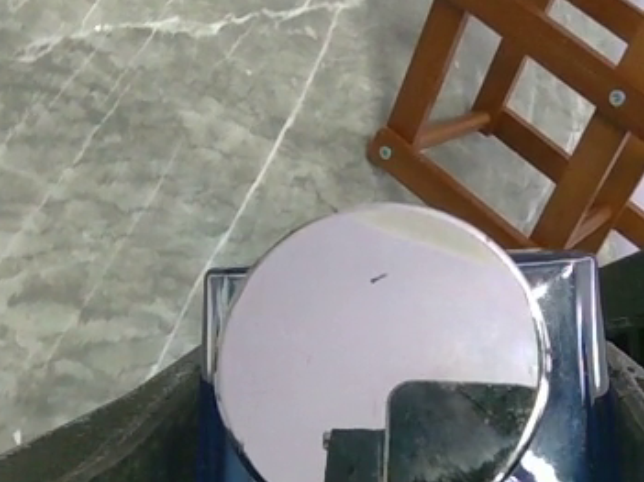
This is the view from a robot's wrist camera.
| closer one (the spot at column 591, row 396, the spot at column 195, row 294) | spot at column 591, row 396 |
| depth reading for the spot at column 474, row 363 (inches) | 3.9 |
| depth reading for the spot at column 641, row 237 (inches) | 19.0 |
